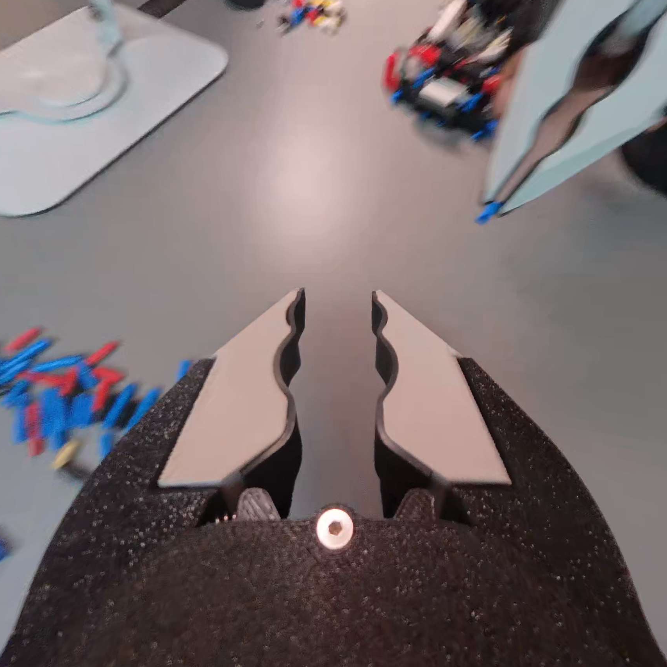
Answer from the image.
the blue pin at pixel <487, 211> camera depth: 0.16 metres
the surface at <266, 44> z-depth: 0.30 metres
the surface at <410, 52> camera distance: 0.26 metres
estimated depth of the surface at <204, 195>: 0.23 metres
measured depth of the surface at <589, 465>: 0.17 metres
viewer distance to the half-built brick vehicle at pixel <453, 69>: 0.25 metres
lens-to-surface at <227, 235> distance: 0.22 metres
